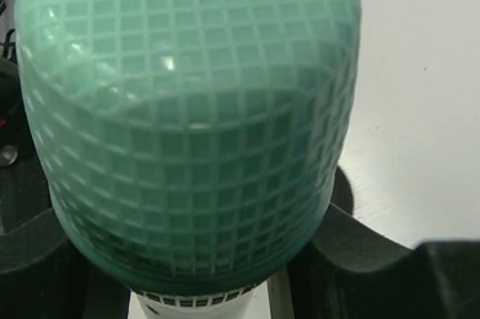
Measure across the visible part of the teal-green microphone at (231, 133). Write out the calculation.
Real size ≈ 4.4 cm
Endpoints: (29, 117), (341, 142)
Apparent size = √((341 - 29)² + (142 - 117)²) = 313 px
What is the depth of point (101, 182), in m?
0.06
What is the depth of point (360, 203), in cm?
46.0
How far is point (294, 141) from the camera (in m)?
0.06
